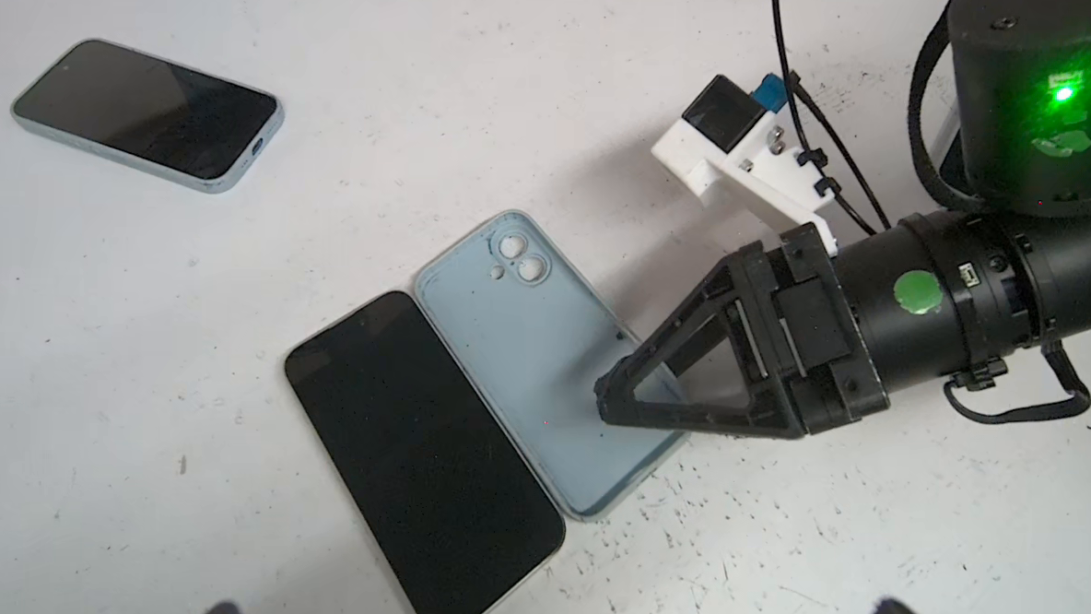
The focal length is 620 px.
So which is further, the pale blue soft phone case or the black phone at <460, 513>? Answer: the pale blue soft phone case
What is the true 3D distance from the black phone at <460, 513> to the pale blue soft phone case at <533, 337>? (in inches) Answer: 3.6 inches
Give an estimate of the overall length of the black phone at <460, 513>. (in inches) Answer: 5.7 inches
